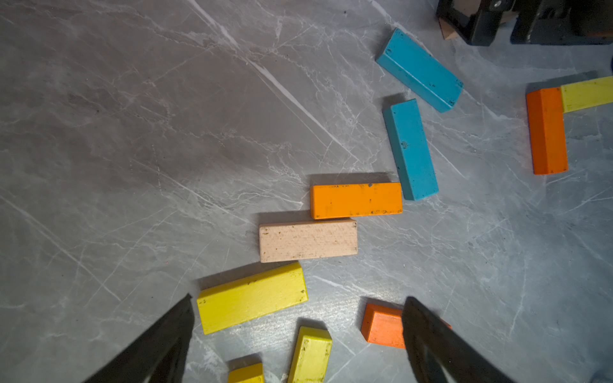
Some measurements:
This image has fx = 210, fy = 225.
Are you pointing at the yellow block closely enough that the miss is under 1.4 inches? Return a boolean. -> false
Suppose you drive the end effector forward by 1 inch. Would you still come up short of the yellow block? Return a boolean. -> true
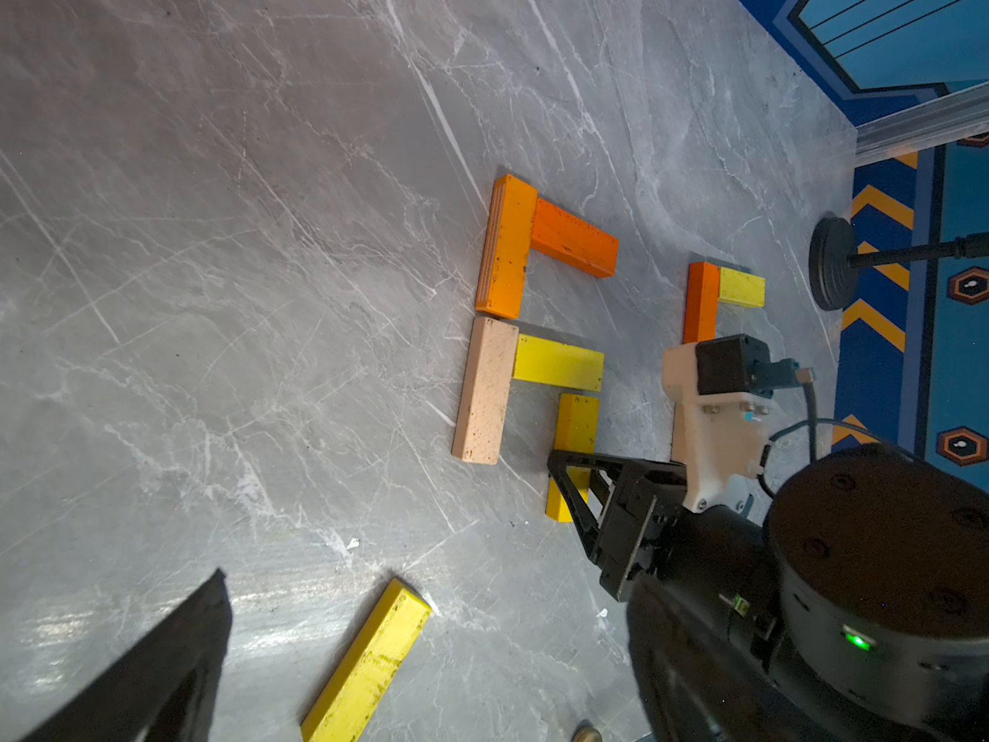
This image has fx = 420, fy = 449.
Suppose you drive the end effector forward by 4.4 inches. Would you still come up short of the tan plank at (x=484, y=391)? Return a boolean. -> true
